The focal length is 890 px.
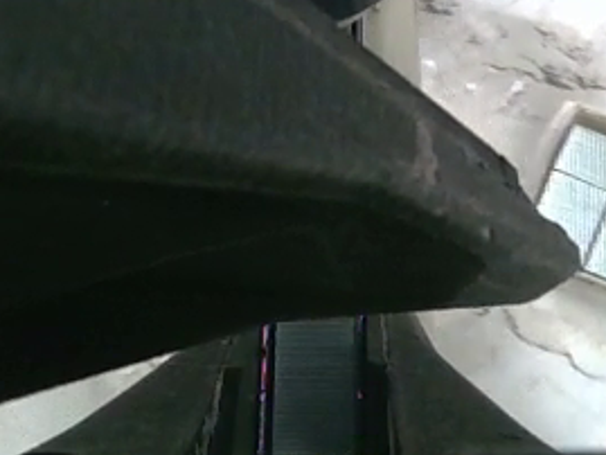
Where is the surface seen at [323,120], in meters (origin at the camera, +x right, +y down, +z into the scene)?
(0.001, -0.006, 0.053)

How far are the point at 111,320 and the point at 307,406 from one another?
2.06 inches

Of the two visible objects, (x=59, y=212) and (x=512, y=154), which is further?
(x=512, y=154)

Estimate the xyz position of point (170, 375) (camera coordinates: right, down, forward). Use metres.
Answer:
(-0.015, 0.017, 0.104)

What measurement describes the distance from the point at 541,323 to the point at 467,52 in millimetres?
59

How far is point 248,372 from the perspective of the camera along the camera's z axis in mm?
119

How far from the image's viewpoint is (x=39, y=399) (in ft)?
0.620

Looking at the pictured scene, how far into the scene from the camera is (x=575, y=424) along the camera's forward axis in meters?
0.169

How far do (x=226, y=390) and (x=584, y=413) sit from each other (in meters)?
0.095

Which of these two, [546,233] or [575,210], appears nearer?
[546,233]

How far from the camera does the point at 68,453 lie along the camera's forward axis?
0.081 m

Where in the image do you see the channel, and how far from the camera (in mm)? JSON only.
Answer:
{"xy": [314, 397], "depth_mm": 120}

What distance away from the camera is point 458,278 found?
76 mm

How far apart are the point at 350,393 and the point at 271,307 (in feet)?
0.157

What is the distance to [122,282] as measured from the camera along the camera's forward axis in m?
0.069

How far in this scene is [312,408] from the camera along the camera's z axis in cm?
12.0

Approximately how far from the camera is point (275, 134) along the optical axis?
49 mm

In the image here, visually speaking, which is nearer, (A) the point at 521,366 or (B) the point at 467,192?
(B) the point at 467,192
